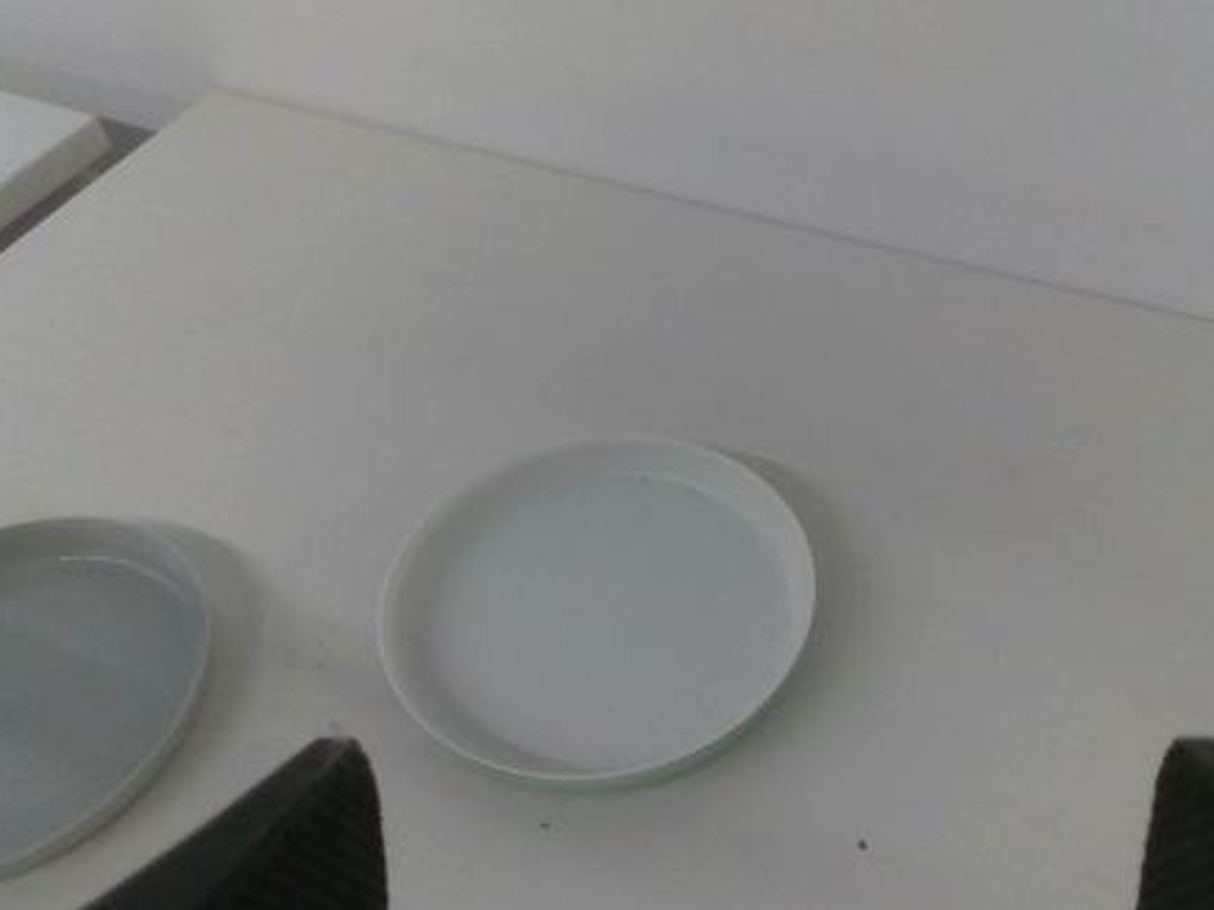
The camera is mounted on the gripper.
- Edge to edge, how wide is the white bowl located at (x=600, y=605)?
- 186 mm
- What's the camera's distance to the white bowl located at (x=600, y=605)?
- 557 mm
